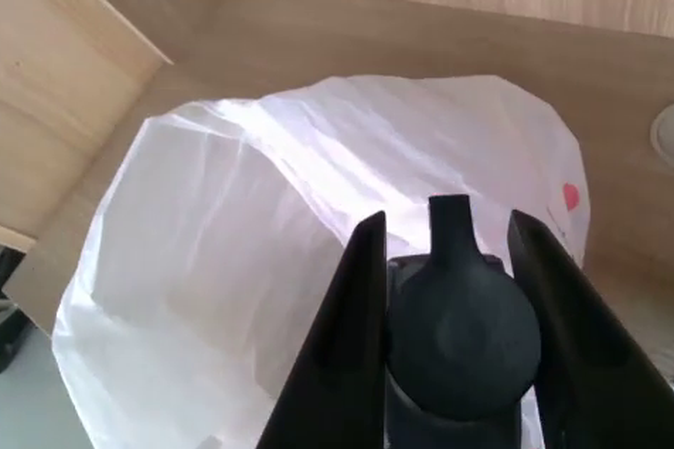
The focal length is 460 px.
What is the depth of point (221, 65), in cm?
55.4
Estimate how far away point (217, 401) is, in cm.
29.5
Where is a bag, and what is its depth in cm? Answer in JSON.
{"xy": [254, 177], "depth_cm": 34.0}
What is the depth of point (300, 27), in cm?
53.6
